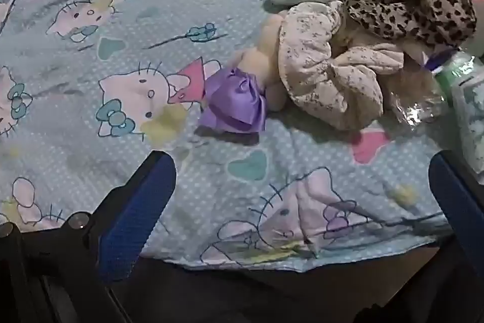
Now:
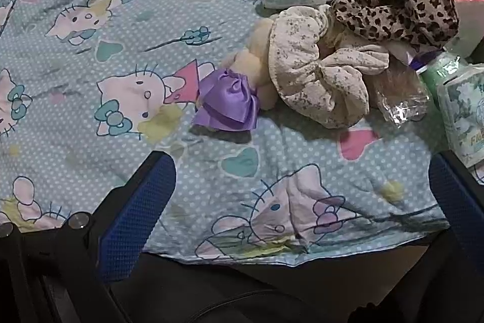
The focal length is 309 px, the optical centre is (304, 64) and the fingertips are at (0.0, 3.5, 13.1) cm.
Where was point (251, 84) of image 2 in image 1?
[259, 84]
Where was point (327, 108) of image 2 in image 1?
[340, 109]
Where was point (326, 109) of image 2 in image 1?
[339, 110]
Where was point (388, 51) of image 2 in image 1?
[402, 50]
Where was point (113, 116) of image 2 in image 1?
[115, 116]
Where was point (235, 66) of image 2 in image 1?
[243, 65]
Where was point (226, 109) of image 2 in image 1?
[233, 110]
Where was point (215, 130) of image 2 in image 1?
[221, 132]
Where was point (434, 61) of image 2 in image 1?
[449, 61]
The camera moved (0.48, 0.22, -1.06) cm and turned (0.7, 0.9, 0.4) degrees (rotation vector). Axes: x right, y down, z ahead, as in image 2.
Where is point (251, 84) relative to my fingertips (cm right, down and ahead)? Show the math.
In image 1: (259, 84)
Lens distortion: small
With the camera's turn undone = (259, 84) rotated by (-0.7, -0.9, -0.4) degrees = (254, 88)
Parallax in y = 88 - 84 = 4 px, too small to triangulate
Depth by eye ~ 23.5 cm
Right of the camera = (x - centre x) * depth / focal length = (251 - 304) * 23.5 / 309 = -4.0 cm
Down from the camera = (y - centre y) * depth / focal length = (84 - 64) * 23.5 / 309 = 1.5 cm
Offset = (right, down, depth) - fingertips = (-4.0, 1.5, 23.5) - (0.0, 3.5, 13.1) = (-4.0, -2.0, 10.4) cm
If I closed now, would that point be between the fingertips? no
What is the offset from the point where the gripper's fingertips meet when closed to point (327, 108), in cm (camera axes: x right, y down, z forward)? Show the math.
In image 1: (340, 109)
Lens distortion: small
With the camera's turn undone = (340, 109) rotated by (-0.7, -0.9, -0.4) degrees = (335, 113)
Parallax in x = 335 - 327 = 8 px, too small to triangulate
Depth by eye ~ 22.0 cm
Right of the camera = (x - centre x) * depth / focal length = (327 - 304) * 22.0 / 309 = 1.6 cm
Down from the camera = (y - centre y) * depth / focal length = (108 - 64) * 22.0 / 309 = 3.1 cm
Offset = (right, down, depth) - fingertips = (1.6, 3.1, 22.0) - (0.0, 3.5, 13.1) = (1.6, -0.4, 8.9) cm
If I closed now, would that point be between the fingertips? no
